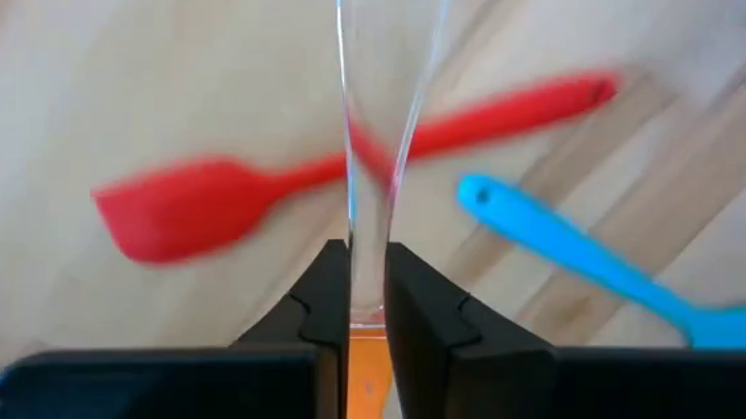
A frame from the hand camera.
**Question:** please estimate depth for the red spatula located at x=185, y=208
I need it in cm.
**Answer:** 17.2 cm.

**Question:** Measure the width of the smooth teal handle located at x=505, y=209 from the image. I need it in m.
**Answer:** 0.016 m.

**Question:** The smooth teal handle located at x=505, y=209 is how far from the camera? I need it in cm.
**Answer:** 17.5 cm.

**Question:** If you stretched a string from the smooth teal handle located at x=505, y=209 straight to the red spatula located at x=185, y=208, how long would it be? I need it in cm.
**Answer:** 13.0 cm.

